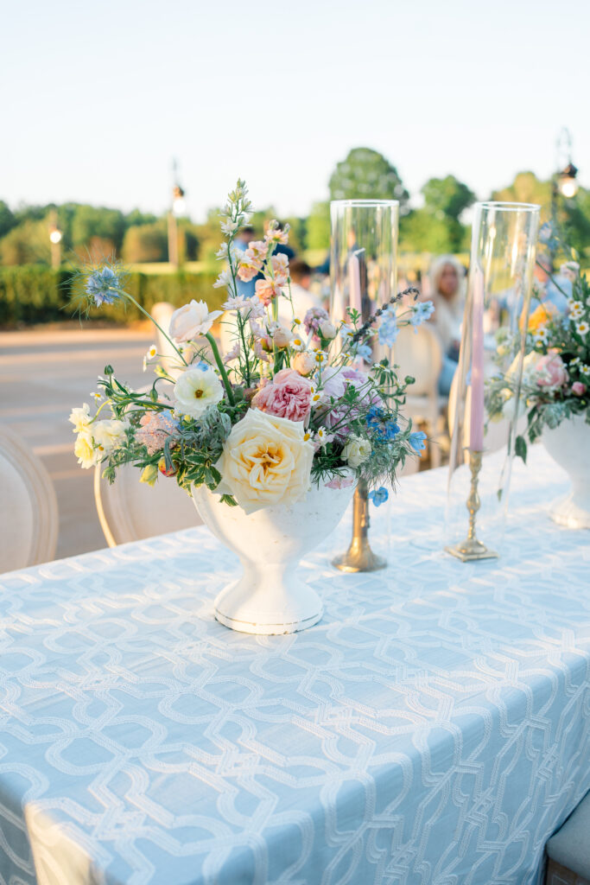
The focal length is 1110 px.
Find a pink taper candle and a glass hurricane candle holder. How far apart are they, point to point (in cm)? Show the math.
Pink taper candle: pixel (478, 362), depth ≈ 142.9 cm
Glass hurricane candle holder: pixel (362, 296), depth ≈ 138.7 cm
Difference across the image ≈ 17.2 cm
Depth difference = 142.9 - 138.7 = 4.2 cm
Total distance = sqrt(difference across the image^2 + depth difference^2) = sqrt(17.2^2 + 4.2^2) = 17.7 cm
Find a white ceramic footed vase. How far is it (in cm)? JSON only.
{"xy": [270, 558], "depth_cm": 121.1}
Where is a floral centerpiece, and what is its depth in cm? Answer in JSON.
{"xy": [253, 391], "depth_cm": 117.7}
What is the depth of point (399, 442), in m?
1.19
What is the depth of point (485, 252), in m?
1.41
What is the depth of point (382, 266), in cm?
138.2
